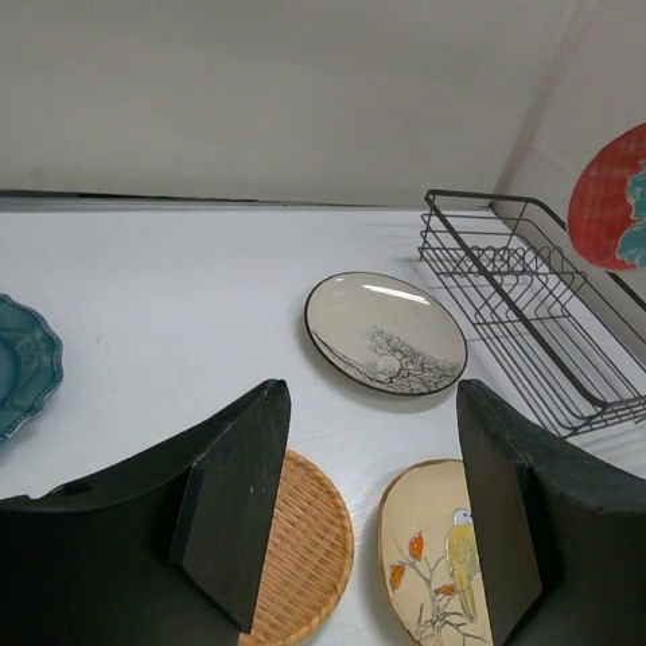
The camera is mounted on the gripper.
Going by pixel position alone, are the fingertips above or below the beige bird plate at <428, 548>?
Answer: above
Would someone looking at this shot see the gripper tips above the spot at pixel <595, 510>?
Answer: yes
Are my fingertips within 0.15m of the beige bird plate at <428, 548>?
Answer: no
